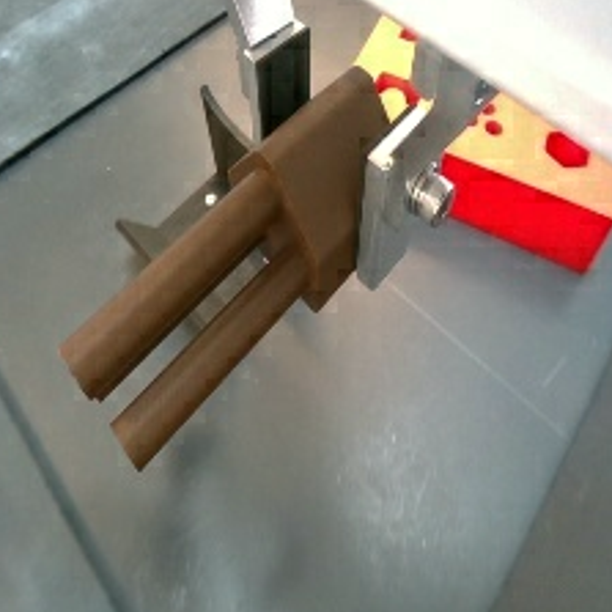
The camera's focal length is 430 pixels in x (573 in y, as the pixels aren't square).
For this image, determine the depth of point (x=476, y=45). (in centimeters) About 6.8 centimeters.
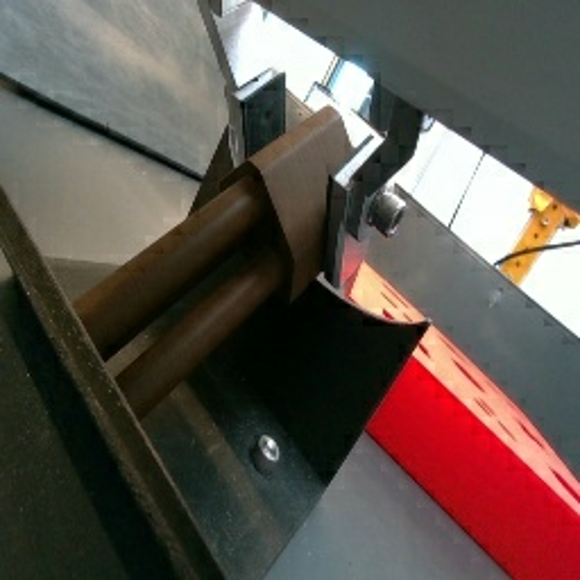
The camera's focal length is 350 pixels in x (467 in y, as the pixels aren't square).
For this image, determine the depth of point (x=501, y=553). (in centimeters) About 22.0 centimeters.
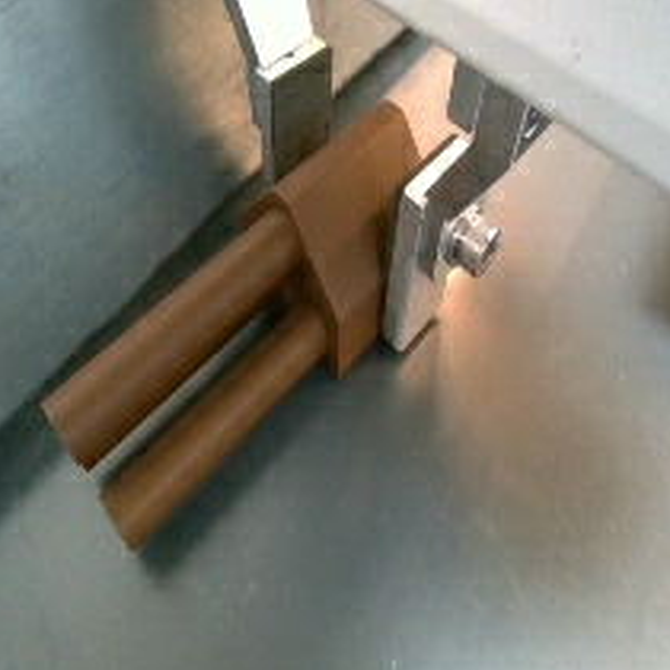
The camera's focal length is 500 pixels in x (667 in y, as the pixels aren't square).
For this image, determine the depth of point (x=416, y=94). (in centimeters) About 20.7 centimeters.
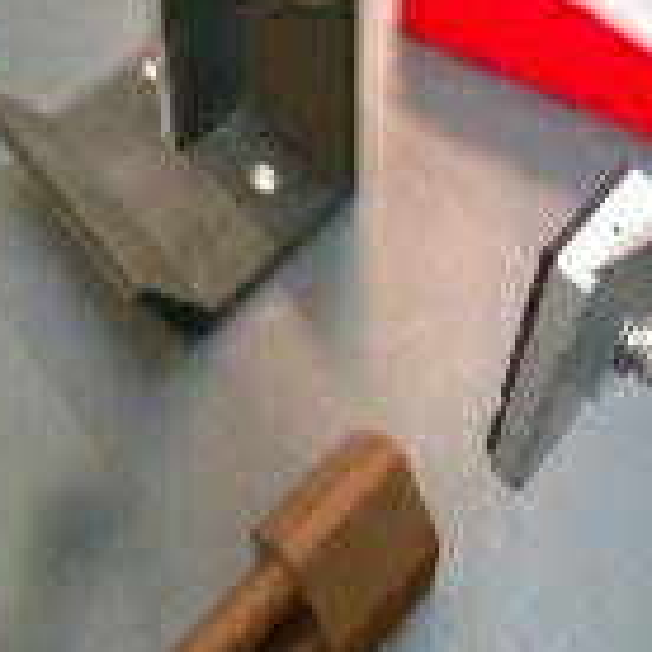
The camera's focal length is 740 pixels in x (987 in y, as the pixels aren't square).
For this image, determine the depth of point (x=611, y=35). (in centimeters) About 31.0 centimeters.
